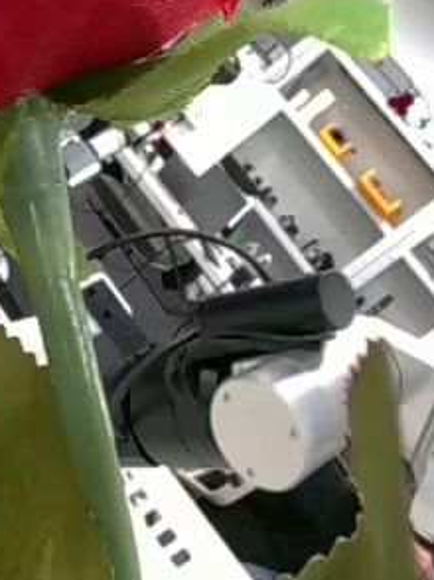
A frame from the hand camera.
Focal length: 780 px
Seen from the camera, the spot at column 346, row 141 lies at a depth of 517 cm.
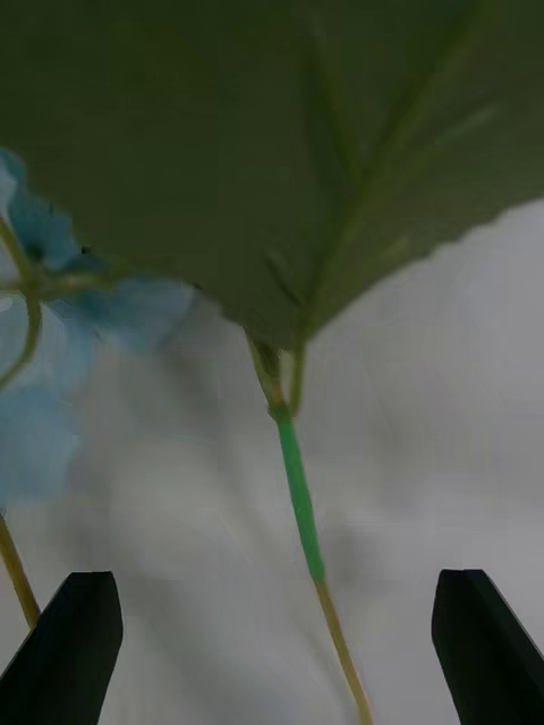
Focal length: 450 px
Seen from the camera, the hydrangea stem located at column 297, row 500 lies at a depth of 13 cm.
